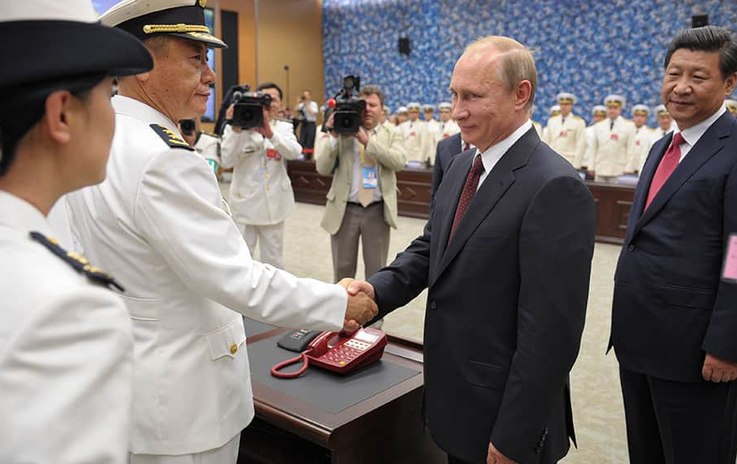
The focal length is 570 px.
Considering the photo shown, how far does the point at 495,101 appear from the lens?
138cm

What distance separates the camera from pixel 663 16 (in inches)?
413

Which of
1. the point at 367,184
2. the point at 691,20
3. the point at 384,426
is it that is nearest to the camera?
the point at 384,426

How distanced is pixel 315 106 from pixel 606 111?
244 inches

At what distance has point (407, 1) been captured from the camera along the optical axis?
13637 millimetres

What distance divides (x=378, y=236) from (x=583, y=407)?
164 centimetres

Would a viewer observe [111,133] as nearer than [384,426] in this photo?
Yes

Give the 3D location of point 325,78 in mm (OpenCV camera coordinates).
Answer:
(-1179, -4223, 15520)

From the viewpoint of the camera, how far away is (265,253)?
14.4ft

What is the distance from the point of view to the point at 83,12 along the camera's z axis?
28.9 inches

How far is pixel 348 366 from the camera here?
1.64m

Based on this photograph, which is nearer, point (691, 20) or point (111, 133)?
point (111, 133)

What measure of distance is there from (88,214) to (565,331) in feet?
3.53

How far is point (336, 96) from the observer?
3.88m

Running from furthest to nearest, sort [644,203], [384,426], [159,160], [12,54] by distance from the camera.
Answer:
1. [644,203]
2. [384,426]
3. [159,160]
4. [12,54]

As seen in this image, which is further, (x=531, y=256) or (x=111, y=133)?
(x=531, y=256)

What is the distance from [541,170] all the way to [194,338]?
0.87m

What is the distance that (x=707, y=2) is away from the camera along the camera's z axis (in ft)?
32.9

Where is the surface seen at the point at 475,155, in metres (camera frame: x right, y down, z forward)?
(0.29, -0.21, 1.54)

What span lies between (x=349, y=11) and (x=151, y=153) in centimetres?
1463

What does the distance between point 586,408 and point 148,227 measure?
2.55 meters

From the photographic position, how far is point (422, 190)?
838 cm

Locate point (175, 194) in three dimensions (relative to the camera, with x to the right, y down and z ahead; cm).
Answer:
(-40, -8, 118)
